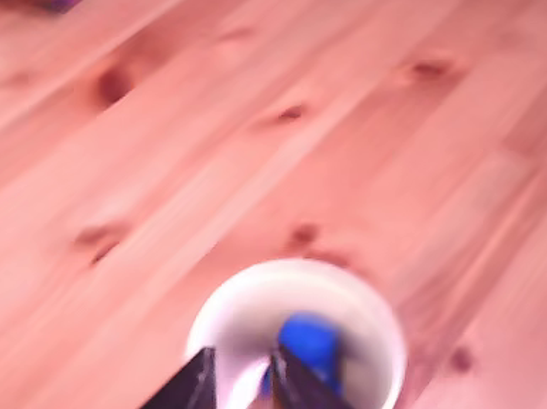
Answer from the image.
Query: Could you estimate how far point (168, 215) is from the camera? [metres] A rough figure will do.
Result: The depth is 0.39 metres.
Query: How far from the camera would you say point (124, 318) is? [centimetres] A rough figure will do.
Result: Around 35 centimetres.
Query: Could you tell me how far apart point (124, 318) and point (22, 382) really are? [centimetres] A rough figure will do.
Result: 6 centimetres
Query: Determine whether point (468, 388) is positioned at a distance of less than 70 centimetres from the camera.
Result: yes
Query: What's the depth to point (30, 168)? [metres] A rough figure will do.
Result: The camera is 0.42 metres from point (30, 168).
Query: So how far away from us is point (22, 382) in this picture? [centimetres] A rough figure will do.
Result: Somewhere near 32 centimetres.
